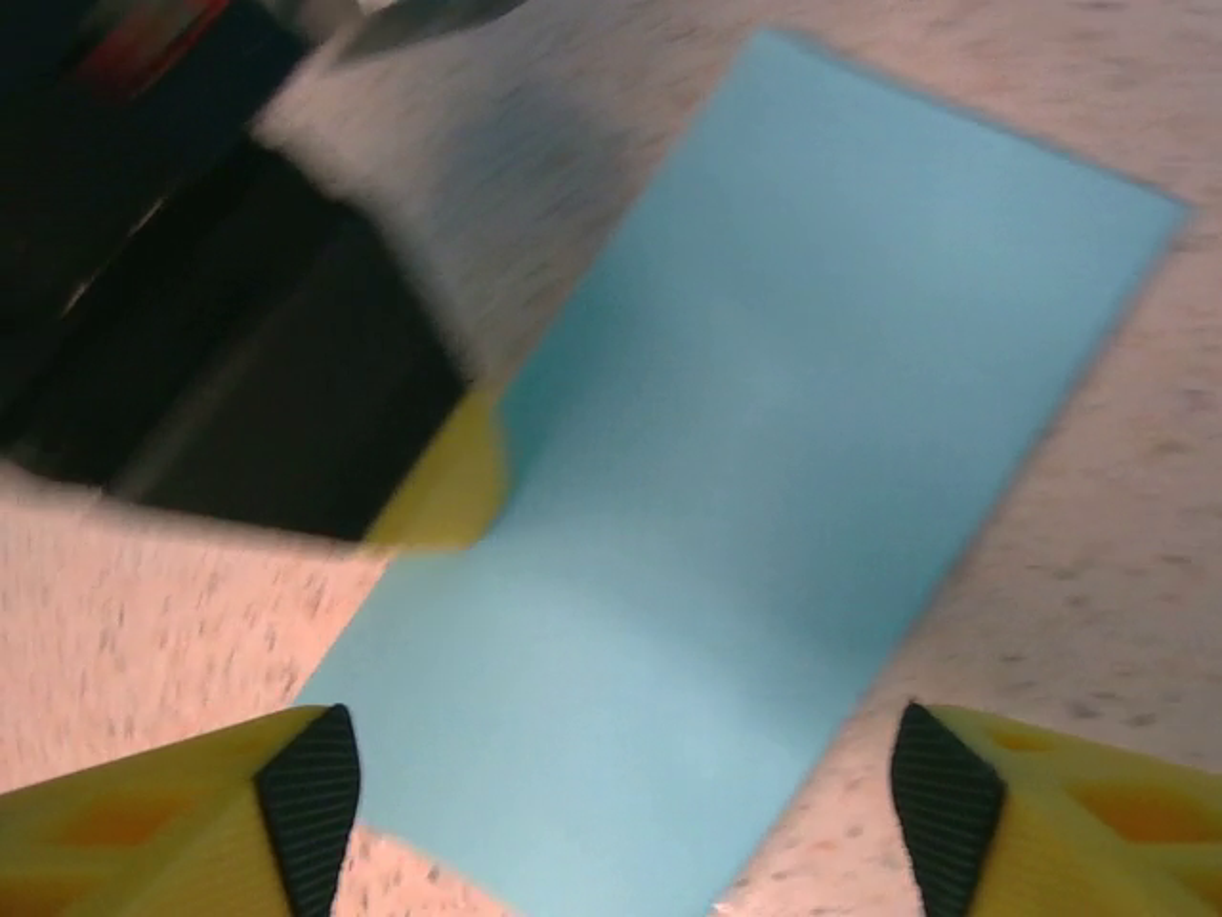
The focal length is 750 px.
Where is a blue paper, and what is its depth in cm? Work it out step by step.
Pixel: (795, 383)
Endpoints: (463, 871), (975, 120)
Apparent size = √((975 − 463)² + (871 − 120)²) = 909 px
Actual size ≈ 21.6 cm
Depth = focal length × actual size ÷ apparent size = 750 × 21.6 ÷ 909 = 17.8 cm
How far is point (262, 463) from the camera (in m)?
0.110
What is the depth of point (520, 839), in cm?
18.0
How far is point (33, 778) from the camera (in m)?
0.238
